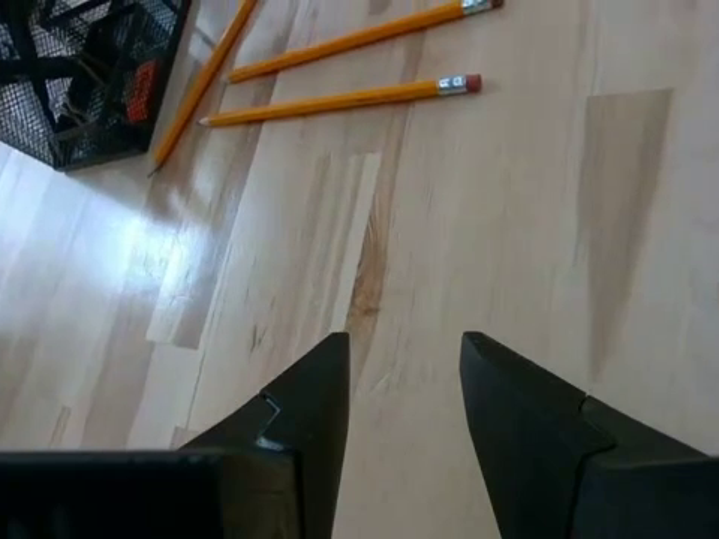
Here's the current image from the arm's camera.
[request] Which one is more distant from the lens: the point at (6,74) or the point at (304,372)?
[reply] The point at (6,74)
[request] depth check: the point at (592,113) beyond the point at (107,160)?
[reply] Nope
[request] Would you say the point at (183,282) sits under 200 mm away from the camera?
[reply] Nope
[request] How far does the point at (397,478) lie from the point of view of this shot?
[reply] 190 mm
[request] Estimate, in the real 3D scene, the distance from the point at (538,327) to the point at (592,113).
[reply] 94 mm
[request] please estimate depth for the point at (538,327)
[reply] 183 mm
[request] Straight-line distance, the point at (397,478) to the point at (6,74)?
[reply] 352 mm
